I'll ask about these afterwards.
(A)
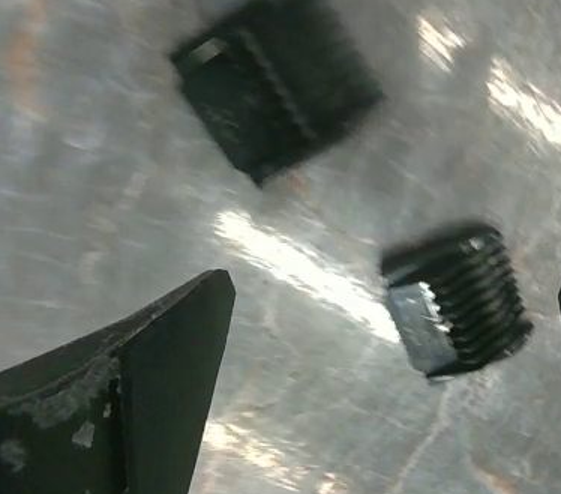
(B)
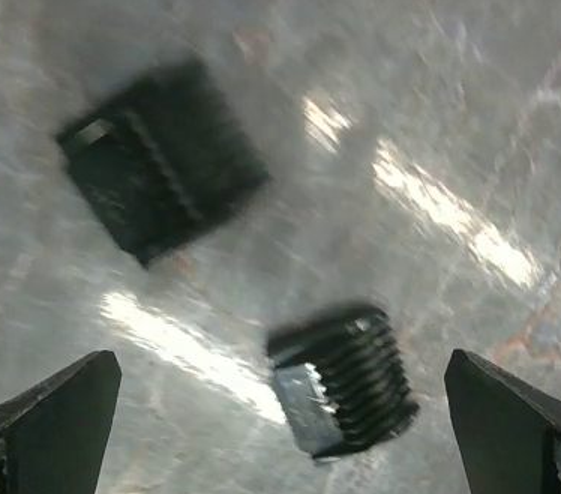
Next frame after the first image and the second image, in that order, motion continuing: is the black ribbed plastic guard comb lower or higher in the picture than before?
Lower.

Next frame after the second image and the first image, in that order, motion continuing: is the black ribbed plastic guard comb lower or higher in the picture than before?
Higher.

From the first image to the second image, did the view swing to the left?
No.

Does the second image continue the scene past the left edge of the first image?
No.

